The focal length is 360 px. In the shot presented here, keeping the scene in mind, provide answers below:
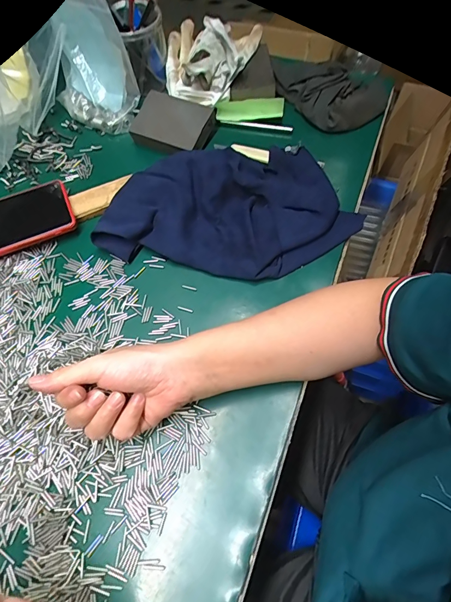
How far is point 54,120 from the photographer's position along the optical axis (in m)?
0.530

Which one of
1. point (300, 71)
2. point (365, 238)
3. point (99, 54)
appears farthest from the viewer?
point (365, 238)

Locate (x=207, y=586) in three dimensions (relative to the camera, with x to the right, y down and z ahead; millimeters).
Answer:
(-14, 226, 286)

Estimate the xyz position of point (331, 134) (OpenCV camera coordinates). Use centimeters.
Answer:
(14.3, -22.6, 49.1)

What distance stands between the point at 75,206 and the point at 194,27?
33.9 centimetres

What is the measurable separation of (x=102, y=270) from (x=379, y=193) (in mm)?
609

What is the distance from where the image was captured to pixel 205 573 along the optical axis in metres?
0.290

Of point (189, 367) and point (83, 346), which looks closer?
point (189, 367)

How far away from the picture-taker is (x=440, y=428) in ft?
0.782

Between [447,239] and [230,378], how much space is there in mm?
533

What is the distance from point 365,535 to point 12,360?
353mm

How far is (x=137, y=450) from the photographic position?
0.331 meters

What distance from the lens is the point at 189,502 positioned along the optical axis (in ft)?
1.029

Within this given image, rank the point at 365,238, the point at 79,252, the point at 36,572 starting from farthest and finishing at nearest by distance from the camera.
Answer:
the point at 365,238 → the point at 79,252 → the point at 36,572

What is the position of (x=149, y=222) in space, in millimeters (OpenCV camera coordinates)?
(-87, -91, 417)

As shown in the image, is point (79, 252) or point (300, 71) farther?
point (300, 71)

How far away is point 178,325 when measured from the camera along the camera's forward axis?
15.15 inches

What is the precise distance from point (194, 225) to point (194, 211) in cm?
1.9

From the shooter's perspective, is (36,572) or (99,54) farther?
(99,54)

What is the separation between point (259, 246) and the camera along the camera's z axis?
15.90 inches

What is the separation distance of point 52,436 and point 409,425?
1.018 feet

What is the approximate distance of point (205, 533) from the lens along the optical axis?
30.3cm

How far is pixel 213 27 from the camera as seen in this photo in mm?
504
